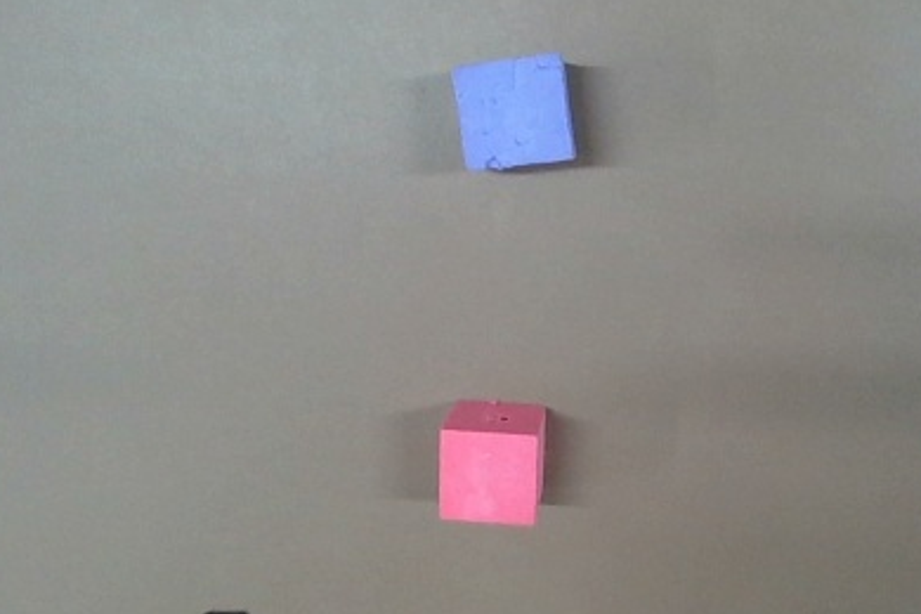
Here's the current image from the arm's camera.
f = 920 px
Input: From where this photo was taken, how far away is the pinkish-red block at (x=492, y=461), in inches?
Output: Maybe 21.9 inches.
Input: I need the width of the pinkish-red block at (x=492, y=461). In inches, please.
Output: About 2.6 inches across.
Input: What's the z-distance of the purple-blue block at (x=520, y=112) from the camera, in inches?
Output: Its depth is about 20.2 inches.
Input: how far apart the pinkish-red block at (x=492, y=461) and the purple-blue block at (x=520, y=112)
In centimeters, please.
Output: Just about 20.8 centimeters.
